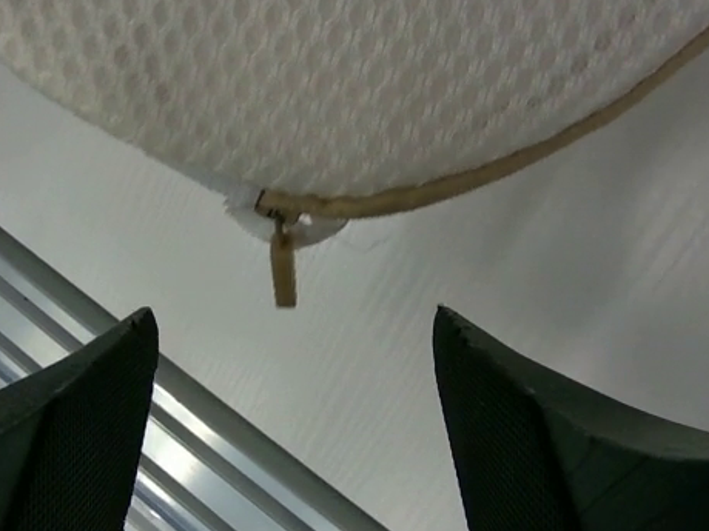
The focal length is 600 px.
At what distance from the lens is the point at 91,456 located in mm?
102

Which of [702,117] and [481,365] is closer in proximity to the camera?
[481,365]

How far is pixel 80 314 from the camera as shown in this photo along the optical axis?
27.9cm

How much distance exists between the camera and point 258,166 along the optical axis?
10.3 cm

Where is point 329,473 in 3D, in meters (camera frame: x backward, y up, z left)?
(-0.250, -0.085, 0.011)

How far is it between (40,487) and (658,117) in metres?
0.180

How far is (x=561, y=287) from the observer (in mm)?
201

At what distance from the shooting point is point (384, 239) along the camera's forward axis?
0.217m

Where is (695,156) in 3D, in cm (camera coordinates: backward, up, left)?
(-17.9, 3.1, -9.7)

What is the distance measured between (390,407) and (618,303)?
3.48 inches

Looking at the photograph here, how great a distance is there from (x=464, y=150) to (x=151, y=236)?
18.3cm

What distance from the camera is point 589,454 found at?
0.075 metres

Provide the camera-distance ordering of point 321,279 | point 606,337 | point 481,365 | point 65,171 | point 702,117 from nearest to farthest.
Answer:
point 481,365
point 702,117
point 606,337
point 321,279
point 65,171

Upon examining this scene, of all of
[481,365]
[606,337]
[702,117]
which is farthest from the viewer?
[606,337]

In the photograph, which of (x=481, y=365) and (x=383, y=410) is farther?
(x=383, y=410)

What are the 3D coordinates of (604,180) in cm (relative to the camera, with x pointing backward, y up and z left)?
(-18.8, 2.6, -7.6)

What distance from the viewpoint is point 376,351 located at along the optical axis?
0.229 m

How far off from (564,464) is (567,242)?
126 millimetres

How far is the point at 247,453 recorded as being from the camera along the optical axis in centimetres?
26.3

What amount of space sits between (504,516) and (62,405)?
0.075 metres

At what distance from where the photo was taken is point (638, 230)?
18.9 cm

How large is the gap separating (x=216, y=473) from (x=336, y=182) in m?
0.207

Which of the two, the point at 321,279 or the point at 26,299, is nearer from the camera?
the point at 321,279
